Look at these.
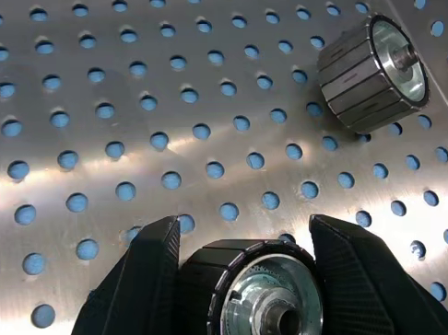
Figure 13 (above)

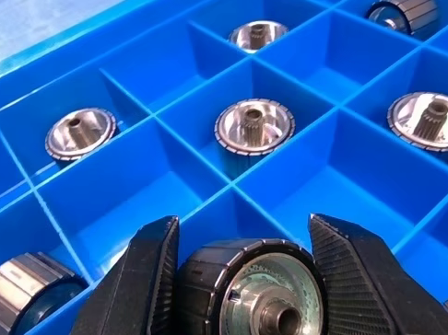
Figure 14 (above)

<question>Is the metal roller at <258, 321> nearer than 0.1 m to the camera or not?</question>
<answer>yes</answer>
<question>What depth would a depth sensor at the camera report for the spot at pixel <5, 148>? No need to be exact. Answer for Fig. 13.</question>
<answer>0.12 m</answer>
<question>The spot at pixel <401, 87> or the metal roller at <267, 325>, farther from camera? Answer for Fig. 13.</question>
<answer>the spot at pixel <401, 87></answer>
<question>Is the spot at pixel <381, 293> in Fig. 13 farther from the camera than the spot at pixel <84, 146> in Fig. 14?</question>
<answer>no</answer>
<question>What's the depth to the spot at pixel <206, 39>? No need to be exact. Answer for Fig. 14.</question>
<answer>0.19 m</answer>
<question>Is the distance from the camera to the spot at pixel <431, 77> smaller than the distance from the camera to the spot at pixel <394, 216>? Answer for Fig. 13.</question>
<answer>no</answer>
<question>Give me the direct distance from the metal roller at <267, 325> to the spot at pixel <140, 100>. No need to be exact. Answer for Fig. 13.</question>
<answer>0.10 m</answer>
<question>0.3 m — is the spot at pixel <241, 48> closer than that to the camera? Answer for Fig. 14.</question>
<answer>yes</answer>
